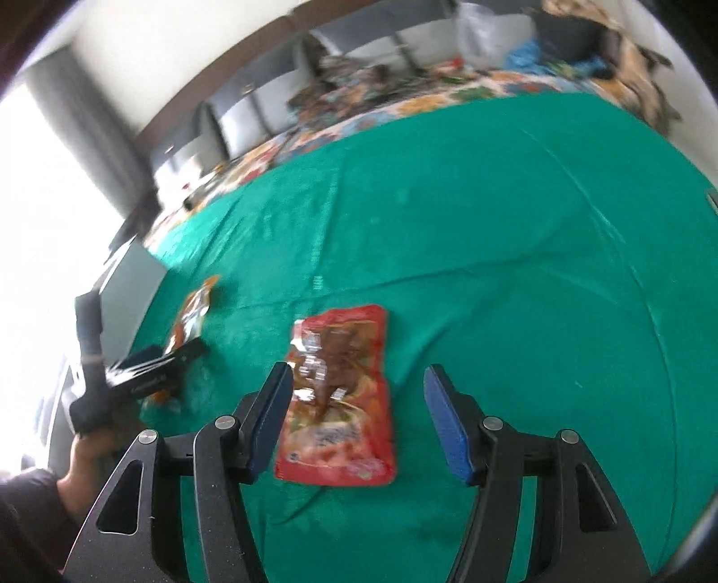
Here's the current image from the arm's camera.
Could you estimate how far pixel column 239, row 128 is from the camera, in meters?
1.057m
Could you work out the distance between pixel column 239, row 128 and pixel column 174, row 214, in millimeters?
507mm
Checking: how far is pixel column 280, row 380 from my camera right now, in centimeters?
9.9cm
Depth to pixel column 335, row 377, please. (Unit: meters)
0.152m
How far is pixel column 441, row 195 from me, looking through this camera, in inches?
8.3in
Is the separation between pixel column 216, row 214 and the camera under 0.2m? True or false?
False
